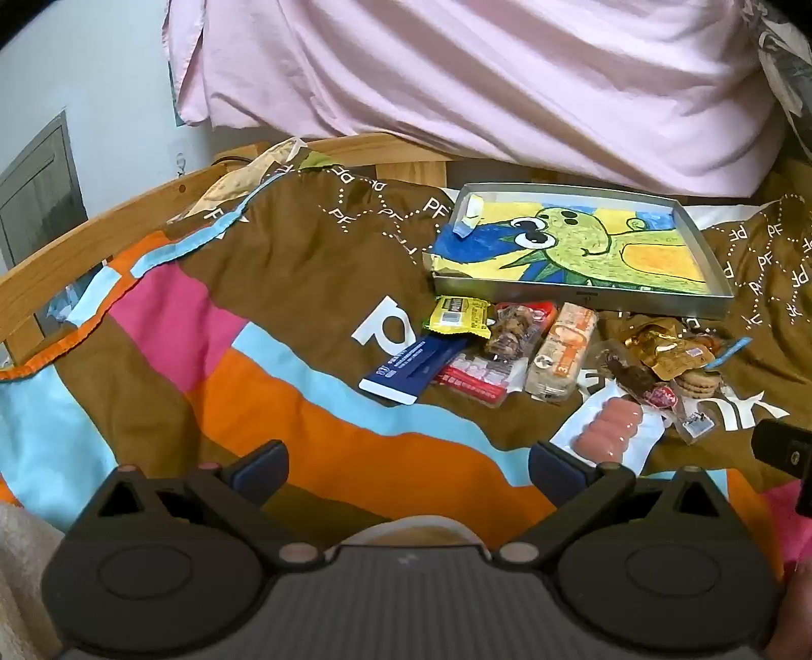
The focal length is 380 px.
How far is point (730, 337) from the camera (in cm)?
28.8
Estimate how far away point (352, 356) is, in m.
0.282
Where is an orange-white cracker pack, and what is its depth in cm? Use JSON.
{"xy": [560, 349], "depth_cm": 27.8}
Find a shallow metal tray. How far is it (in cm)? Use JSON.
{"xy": [715, 263], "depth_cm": 34.0}
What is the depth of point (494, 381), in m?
0.292
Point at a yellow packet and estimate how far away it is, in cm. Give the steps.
Position in the image: (459, 315)
Edge pixels: (431, 313), (487, 319)
Apparent size = √((487 - 431)² + (319 - 313)²) = 56 px
Real size ≈ 5.0 cm
Depth = focal length × real size / apparent size = 380 × 5.0 / 56 = 33.9 cm
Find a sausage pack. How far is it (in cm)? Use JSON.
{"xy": [608, 431], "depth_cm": 22.5}
